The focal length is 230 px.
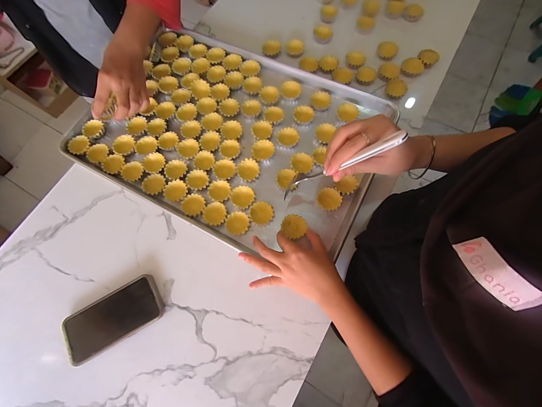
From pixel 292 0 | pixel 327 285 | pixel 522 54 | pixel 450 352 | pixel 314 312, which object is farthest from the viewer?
pixel 522 54

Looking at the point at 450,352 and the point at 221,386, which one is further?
the point at 221,386

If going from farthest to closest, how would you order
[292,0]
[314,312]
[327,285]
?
[292,0], [314,312], [327,285]

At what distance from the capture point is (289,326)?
382mm

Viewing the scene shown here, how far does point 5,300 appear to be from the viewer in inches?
16.18

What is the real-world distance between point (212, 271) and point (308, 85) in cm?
43.8

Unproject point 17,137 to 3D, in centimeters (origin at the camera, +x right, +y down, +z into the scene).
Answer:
(-166.3, -43.2, 151.7)

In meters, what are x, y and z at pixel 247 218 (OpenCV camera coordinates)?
(-0.043, 0.027, 0.424)

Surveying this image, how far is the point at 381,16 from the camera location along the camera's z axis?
1.808ft

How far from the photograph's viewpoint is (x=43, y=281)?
41.9 centimetres

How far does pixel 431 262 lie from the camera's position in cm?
17.9

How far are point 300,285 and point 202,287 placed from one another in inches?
7.04

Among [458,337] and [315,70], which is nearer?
[458,337]

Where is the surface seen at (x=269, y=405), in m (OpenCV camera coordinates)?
(-0.002, 0.311, 0.356)

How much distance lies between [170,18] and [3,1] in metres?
0.301

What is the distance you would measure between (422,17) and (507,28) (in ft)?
4.869

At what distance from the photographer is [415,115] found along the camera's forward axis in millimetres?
483

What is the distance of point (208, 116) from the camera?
49.2cm

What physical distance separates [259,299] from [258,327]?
0.043 meters

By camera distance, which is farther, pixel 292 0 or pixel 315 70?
pixel 292 0

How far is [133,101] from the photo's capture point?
0.420m

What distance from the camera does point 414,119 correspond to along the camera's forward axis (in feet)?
1.582

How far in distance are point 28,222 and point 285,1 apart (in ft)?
2.551
